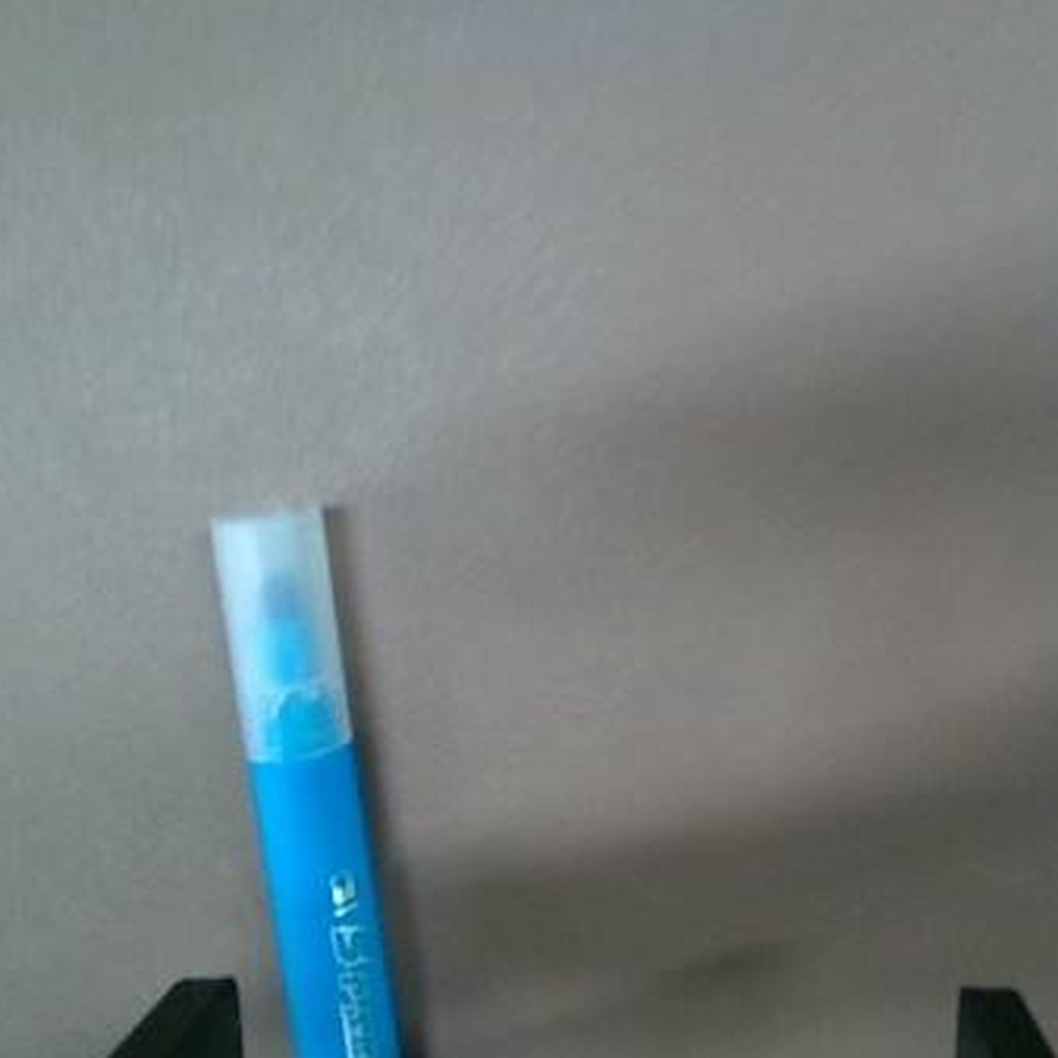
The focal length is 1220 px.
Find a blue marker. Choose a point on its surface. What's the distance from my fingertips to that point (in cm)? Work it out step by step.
Where the fingertips would meet: at (612, 1015), depth ~ 16.4 cm
Blue marker: at (277, 585), depth ~ 17.9 cm
Forward = object depth - fingertip depth = 17.9 - 16.4 = 1.5 cm
Right of the fingertips ~ -5.0 cm
Down from the fingertips ~ -5.8 cm
Distance = sqrt(forward**2 + right**2 + down**2) = sqrt(1.5**2 + (-5.0)**2 + (-5.8)**2) = 7.8 cm
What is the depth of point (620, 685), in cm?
18.5
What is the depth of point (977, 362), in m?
0.17
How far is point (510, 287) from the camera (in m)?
0.17
